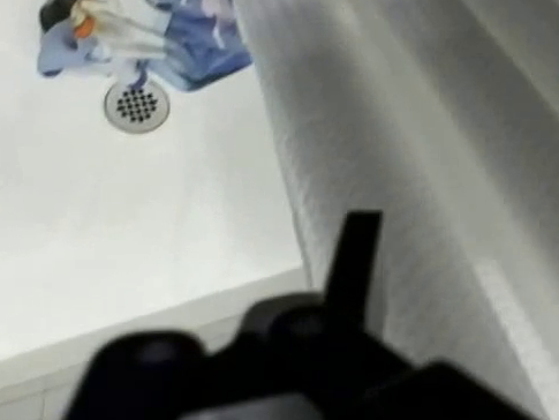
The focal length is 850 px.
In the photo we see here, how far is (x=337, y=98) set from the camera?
392 mm

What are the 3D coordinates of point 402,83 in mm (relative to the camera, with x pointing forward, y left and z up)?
(396, -58, 60)

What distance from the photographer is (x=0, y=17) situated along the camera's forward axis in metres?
1.540

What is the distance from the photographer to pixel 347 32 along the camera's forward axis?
1.473 feet

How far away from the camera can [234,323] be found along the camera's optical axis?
6.120 feet

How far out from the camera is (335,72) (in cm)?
41.3

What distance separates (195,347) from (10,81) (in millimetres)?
1583

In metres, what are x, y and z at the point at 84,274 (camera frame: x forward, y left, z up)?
(1.920, 0.396, -0.131)

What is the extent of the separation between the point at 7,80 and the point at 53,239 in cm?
38.1

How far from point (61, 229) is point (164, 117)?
325 millimetres

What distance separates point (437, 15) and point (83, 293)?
5.307ft

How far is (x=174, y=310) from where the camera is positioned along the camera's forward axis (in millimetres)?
1985

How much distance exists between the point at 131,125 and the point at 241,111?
20.8cm

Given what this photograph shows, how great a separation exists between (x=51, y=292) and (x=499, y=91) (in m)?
1.684

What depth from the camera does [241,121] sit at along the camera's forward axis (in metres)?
1.753

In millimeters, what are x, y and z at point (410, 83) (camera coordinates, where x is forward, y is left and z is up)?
(395, -62, 60)

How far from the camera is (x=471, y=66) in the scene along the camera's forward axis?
382 mm

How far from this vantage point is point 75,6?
144.1cm
